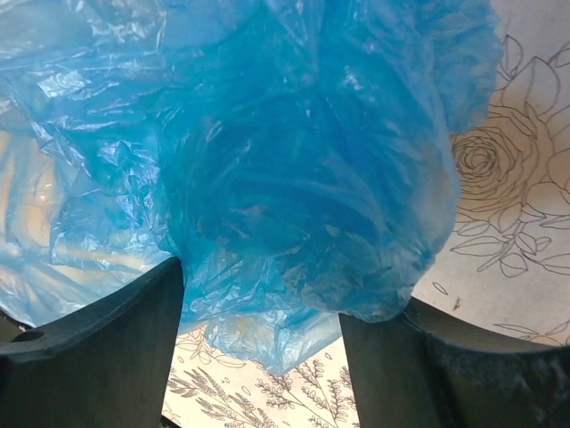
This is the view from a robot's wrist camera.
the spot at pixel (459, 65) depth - 13.1 cm
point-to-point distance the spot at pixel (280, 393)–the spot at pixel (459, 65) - 18.3 cm
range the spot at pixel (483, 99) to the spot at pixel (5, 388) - 14.8 cm
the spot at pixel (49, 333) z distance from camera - 7.5 cm
